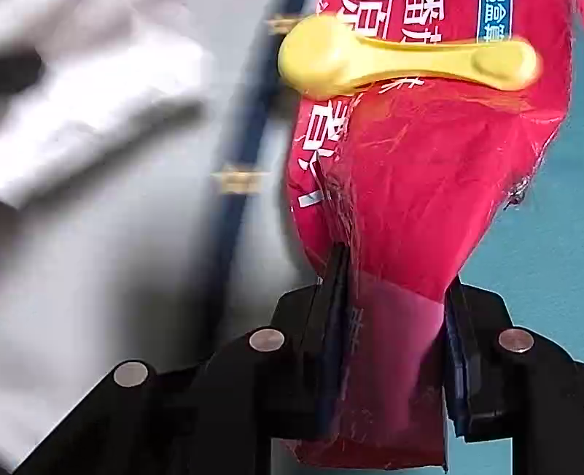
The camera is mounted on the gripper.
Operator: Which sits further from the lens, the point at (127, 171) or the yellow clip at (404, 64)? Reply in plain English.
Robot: My answer is the point at (127, 171).
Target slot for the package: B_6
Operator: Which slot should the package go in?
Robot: Slot B_6
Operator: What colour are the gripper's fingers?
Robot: The gripper's fingers are black.
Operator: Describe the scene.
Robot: A black gripper is around a shiny red package with white printed characters, and a yellow plastic piece with rounded ends lies across the package. A teal surface is on the right, and a blurry pale area with a dark strip is on the left.
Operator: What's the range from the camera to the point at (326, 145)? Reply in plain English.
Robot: Roughly 15.0 centimeters.
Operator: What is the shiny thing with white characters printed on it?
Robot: It is a plastic food-style package or bag.
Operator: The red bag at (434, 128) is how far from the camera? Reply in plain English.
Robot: I'd estimate 10.9 centimeters.
